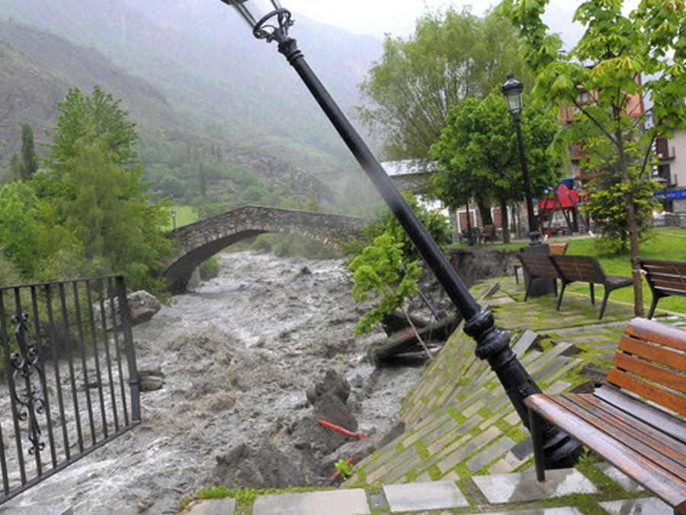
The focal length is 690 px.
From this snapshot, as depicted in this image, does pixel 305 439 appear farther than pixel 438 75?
No

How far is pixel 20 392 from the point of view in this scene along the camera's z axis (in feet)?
36.2

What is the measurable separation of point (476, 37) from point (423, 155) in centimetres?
517

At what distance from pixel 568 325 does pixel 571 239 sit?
1959 cm

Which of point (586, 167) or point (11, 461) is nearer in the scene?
point (586, 167)

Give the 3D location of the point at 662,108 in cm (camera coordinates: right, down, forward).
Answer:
(314, -146, 700)

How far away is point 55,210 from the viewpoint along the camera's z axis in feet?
93.2

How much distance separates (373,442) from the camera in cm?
740

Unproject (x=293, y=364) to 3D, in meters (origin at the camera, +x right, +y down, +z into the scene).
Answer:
(-1.21, 2.58, 16.71)

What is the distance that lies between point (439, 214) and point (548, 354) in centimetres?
1502

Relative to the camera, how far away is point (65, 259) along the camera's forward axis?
80.0ft

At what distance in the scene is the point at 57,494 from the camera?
876 centimetres

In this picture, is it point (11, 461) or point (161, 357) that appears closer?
point (11, 461)

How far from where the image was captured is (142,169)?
103 ft

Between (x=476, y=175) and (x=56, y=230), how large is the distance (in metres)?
16.1

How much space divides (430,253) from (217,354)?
15705 mm

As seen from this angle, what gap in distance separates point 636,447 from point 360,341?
52.4 ft

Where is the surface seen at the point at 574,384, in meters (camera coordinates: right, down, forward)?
(1.63, 0.90, 5.00)

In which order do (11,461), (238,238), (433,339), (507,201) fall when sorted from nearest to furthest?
(11,461) → (433,339) → (507,201) → (238,238)

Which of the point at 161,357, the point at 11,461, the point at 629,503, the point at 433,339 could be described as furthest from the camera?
the point at 161,357

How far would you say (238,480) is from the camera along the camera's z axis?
6.95 metres

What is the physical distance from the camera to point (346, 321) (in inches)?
876

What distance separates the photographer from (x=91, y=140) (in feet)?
101
